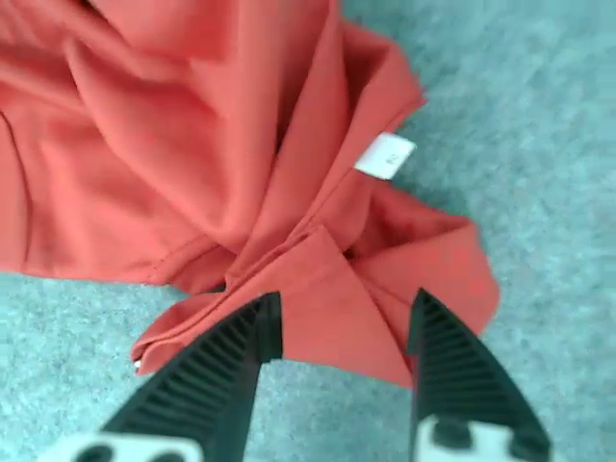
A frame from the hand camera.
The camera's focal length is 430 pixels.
pixel (170,64) distance to camera: 17.7cm
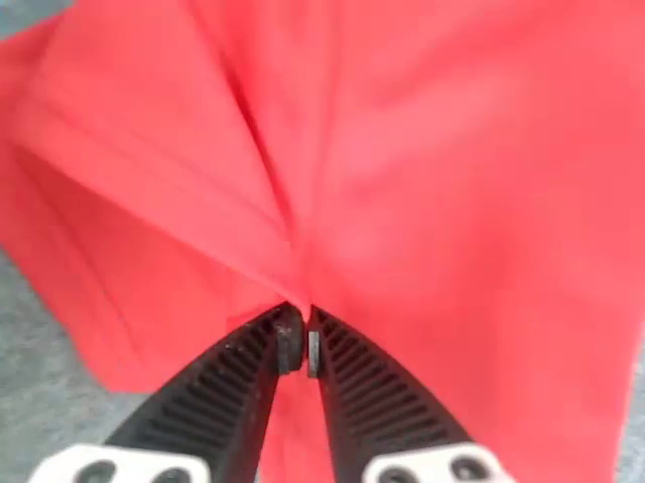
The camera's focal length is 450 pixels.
pixel (82,303) distance to camera: 14.4cm
